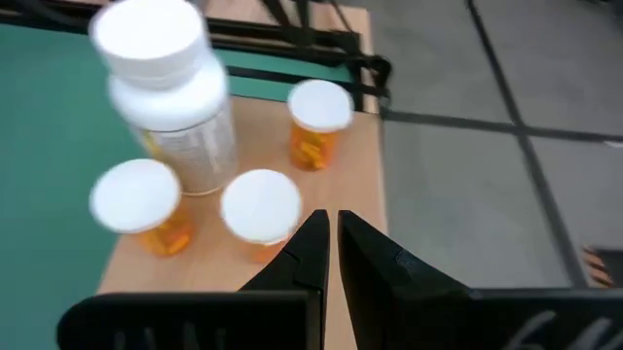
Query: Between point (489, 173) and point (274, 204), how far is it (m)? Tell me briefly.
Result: The straight-line distance between point (274, 204) and point (489, 173) is 1.638m.
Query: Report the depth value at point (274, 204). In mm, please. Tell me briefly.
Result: Point (274, 204) sits 184mm from the camera.
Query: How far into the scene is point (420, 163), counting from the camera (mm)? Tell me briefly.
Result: The range from the camera to point (420, 163) is 1535mm.
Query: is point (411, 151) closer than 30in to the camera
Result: No.
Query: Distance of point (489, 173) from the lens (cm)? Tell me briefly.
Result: From where the picture was taken, point (489, 173) is about 155.2cm away.
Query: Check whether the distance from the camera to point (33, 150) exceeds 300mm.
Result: Yes.
